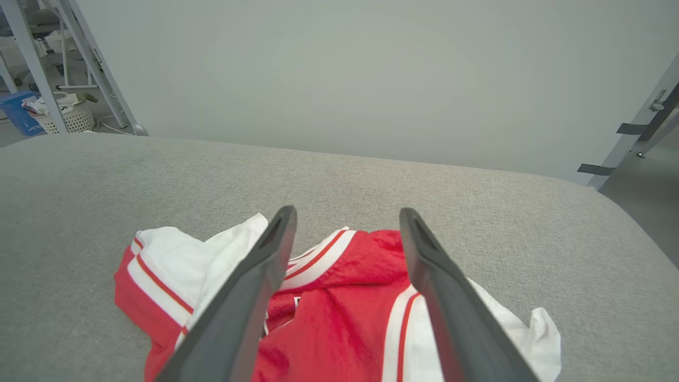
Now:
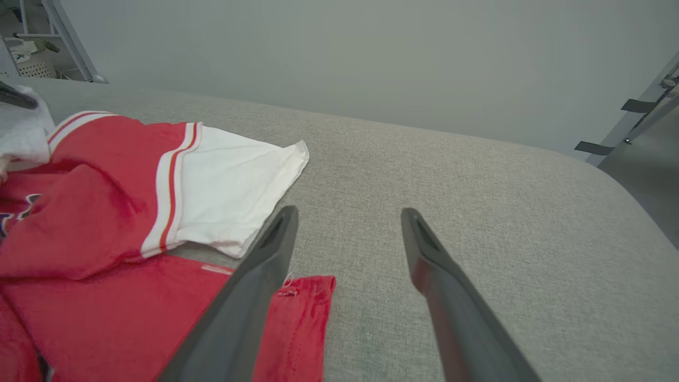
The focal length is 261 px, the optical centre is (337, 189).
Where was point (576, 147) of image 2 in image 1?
[578, 169]
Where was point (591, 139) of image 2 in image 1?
[592, 161]
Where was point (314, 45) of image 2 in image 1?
[328, 94]
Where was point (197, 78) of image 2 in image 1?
[225, 125]
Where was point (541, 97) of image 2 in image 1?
[538, 126]
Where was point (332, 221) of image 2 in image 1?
hidden
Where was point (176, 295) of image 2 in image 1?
hidden
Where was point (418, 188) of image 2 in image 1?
[424, 220]
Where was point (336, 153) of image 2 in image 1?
[352, 192]
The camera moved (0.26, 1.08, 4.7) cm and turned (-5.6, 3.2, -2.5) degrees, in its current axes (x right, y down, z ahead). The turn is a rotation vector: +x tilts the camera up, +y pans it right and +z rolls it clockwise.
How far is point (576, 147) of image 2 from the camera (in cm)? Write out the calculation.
Same point in image 1: (578, 169)
Lens distortion: too large to triangulate
Depth by eye: about 49.9 cm
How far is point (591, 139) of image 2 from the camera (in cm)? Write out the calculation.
Same point in image 1: (592, 161)
Lens distortion: too large to triangulate
Depth by eye: about 48.2 cm
